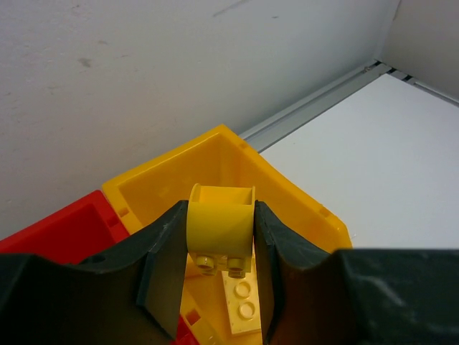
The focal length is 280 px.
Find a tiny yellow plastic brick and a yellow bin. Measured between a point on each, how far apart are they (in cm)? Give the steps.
Tiny yellow plastic brick: at (220, 211), depth ≈ 12.9 cm
Yellow bin: at (217, 158), depth ≈ 27.2 cm
Offset in the image plane ≈ 3.4 cm
Depth offset = 27.2 - 12.9 = 14.3 cm
Straight-line distance = √(offset in the image plane² + depth offset²) = √(3.4² + 14.3²) = 14.7 cm
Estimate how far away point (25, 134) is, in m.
0.231
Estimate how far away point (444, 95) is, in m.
0.433
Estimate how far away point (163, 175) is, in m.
0.238
